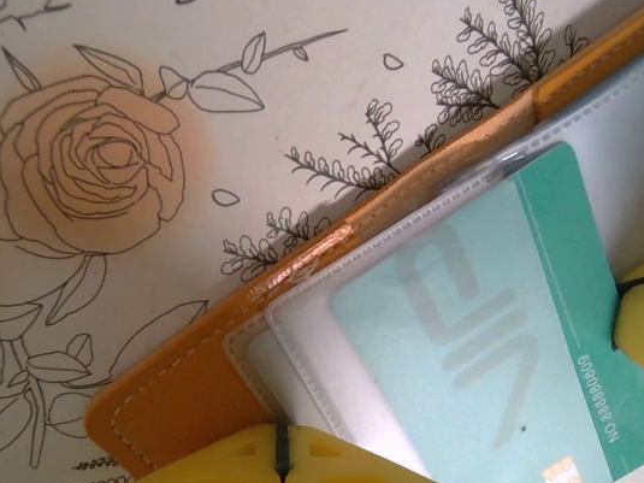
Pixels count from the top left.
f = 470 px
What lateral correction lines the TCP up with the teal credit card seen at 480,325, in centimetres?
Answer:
Right 4.1cm
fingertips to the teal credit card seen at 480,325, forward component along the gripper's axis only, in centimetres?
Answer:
Approximately 1.2cm
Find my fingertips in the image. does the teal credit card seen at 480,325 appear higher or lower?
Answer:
Higher
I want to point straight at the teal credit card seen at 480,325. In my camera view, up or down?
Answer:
Up
